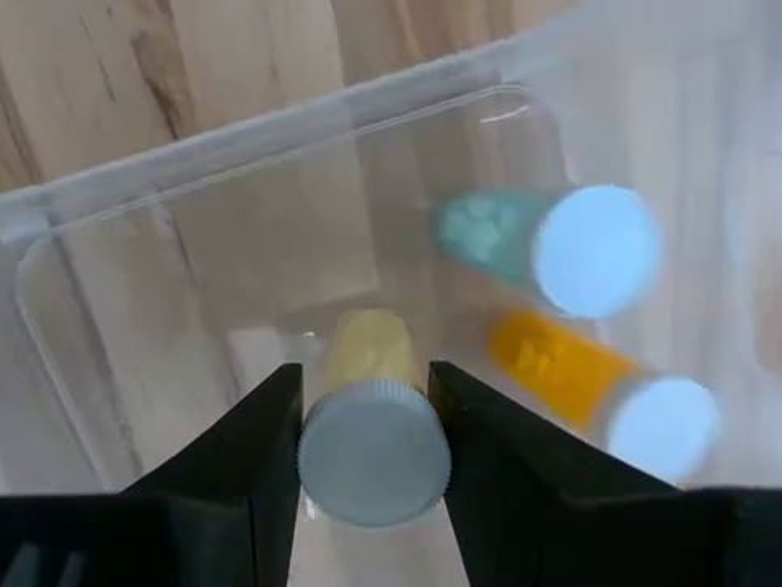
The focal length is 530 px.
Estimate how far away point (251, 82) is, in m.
0.15
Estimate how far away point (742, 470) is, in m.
0.20
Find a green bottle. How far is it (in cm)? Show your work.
Location: (548, 245)
Edge pixels: (545, 193), (550, 308)
Span in pixels = √((550 − 545)² + (308 − 193)²) = 115 px
Real span ≈ 2.3 cm
Distance from the camera = focal length × real span / span in pixels = 530 × 2.3 / 115 = 10.6 cm
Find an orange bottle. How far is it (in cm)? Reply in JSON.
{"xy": [598, 392], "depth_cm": 11.9}
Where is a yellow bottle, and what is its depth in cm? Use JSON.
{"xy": [372, 441], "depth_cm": 8.4}
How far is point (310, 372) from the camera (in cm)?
17.1
